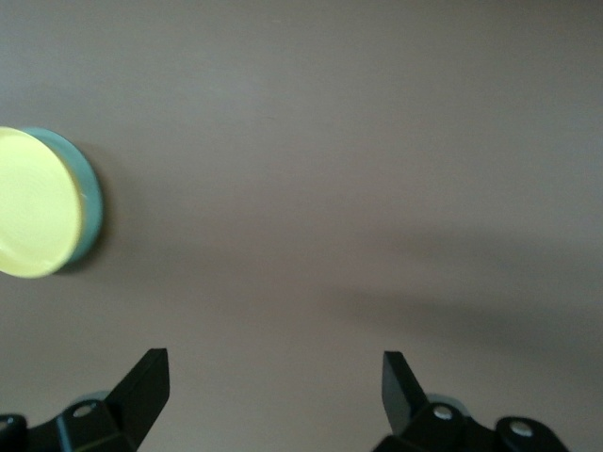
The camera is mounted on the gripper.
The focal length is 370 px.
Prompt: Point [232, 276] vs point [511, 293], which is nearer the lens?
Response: Point [511, 293].

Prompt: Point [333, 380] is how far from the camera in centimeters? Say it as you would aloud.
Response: Forty-five centimetres.

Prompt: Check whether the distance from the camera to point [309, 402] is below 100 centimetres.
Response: Yes.

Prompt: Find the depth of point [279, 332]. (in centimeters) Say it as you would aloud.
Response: Forty-six centimetres.

